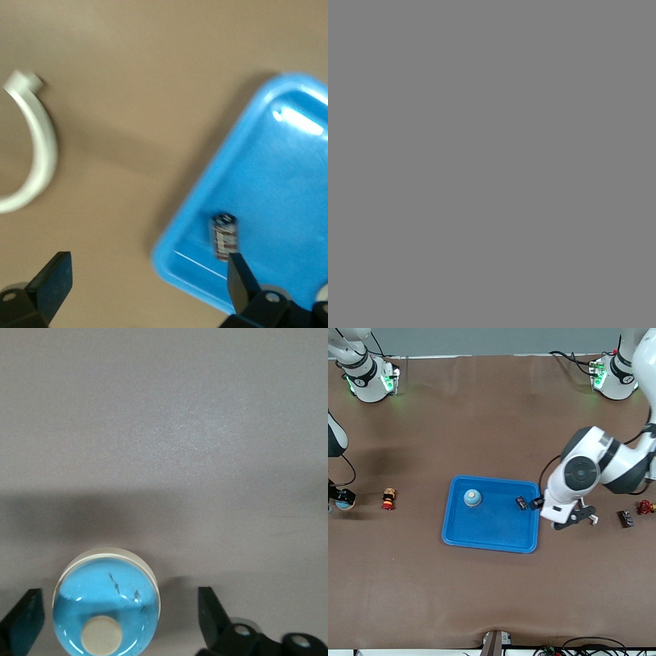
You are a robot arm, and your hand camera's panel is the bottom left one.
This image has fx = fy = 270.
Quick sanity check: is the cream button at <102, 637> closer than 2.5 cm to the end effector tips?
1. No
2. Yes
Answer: 1
